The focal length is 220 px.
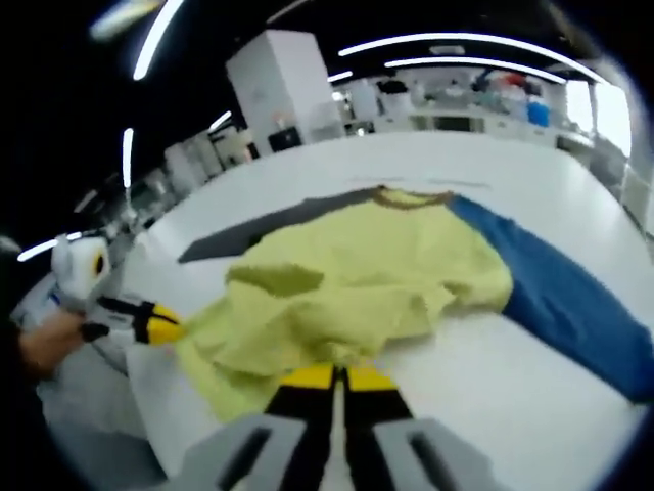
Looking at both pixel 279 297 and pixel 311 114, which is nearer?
pixel 279 297

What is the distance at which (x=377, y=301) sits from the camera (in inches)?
5.06

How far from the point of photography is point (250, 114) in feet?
7.803

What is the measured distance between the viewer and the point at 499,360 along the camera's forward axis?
4.40 inches

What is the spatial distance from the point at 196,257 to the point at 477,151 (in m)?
0.752

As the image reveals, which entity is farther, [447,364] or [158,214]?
[158,214]

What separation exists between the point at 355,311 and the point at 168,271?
485 millimetres

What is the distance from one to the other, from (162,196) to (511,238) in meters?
6.068

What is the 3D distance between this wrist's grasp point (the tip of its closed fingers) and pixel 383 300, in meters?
0.039

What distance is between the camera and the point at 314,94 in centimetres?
226.8

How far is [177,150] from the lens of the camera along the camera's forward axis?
3.837m

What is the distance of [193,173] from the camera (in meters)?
4.397

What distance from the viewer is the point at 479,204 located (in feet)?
0.831

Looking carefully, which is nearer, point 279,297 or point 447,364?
point 447,364

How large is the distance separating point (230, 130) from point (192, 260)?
19.244ft

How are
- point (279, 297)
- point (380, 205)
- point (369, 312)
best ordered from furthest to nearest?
point (380, 205) > point (279, 297) > point (369, 312)

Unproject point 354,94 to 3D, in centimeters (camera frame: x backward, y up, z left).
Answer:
(-180.1, 188.9, -20.6)

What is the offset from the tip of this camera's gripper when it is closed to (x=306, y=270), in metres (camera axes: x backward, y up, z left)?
(-0.074, 0.051, 0.039)

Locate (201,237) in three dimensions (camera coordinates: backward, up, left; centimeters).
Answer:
(-46.9, 7.3, 34.0)

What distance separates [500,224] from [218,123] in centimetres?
648.3

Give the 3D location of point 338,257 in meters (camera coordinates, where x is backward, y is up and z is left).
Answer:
(-0.245, 0.010, -0.004)

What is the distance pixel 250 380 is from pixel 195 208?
0.976 m

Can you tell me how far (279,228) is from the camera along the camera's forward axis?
1.158ft

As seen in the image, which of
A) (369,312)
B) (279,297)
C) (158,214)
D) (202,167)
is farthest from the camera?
(202,167)

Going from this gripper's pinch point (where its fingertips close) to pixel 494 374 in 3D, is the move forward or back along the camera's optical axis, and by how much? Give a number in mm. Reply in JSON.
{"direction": "back", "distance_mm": 21}

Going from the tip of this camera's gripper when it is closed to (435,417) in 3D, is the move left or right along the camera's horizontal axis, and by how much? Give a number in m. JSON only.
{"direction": "right", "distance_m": 0.054}

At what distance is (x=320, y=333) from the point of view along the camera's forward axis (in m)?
0.125
